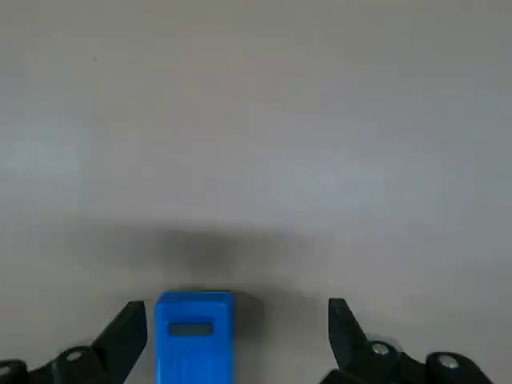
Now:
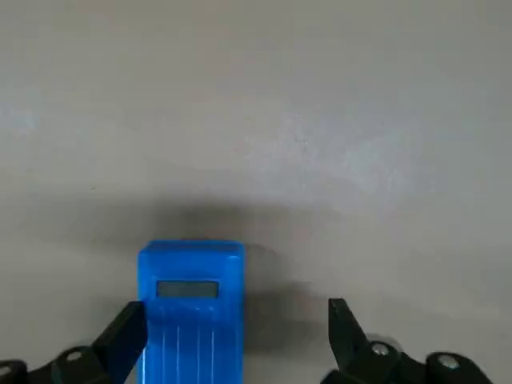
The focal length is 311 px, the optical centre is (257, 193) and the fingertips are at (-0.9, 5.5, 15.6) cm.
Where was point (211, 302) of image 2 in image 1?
[206, 338]
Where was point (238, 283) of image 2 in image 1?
[227, 323]
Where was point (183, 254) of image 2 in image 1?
[187, 303]
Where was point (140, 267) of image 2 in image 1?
[156, 314]
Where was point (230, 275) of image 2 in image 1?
[220, 318]
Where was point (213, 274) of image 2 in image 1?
[208, 316]
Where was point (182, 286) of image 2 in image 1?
[185, 326]
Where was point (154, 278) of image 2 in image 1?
[166, 321]
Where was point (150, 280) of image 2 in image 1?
[163, 323]
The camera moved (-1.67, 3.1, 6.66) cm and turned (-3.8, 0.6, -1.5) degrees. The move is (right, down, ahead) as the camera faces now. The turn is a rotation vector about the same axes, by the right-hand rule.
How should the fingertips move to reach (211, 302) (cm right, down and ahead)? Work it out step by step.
Same point in image 1: (206, 338)
Lens distortion: small, but the shift is too small to rely on once the turn is undone
Estimated depth ≈ 15.2 cm
Right of the camera = (x − centre x) × depth ÷ focal length = (211 − 257) × 15.2 ÷ 311 = -2.2 cm
Down from the camera = (y − centre y) × depth ÷ focal length = (302 − 193) × 15.2 ÷ 311 = 5.3 cm
From the fingertips = (right, down, depth) − fingertips = (-2.2, 5.3, 15.2) − (-0.9, 5.5, 15.6) = (-1.3, -0.2, -0.4) cm
Between the fingers? yes
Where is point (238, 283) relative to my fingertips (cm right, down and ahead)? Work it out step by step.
Same point in image 1: (227, 323)
Lens distortion: small
With the camera's turn undone = (227, 323) rotated by (3.8, -0.6, 1.5) degrees = (221, 299)
Disparity in x = 221 − 238 = -17 px
Pixels from centre = 221 − 257 = -36 px
Depth = (focal length × move right − pixels from centre × move ahead) ÷ disparity = (311 × (-1.67) − (-36) × 6.66) ÷ (-17) = (-519.37 − (-239.76)) ÷ (-17) = -279.61 ÷ (-17) = 16.4 cm
Right of the camera = (x − centre x) × depth ÷ focal length = (238 − 257) × 16.4 ÷ 311 = -1.0 cm
Down from the camera = (y − centre y) × depth ÷ focal length = (283 − 193) × 16.4 ÷ 311 = 4.7 cm
From the fingertips = (right, down, depth) − fingertips = (-1.0, 4.7, 16.4) − (-0.9, 5.5, 15.6) = (-0.1, -0.8, 0.8) cm
Between the fingers? maybe
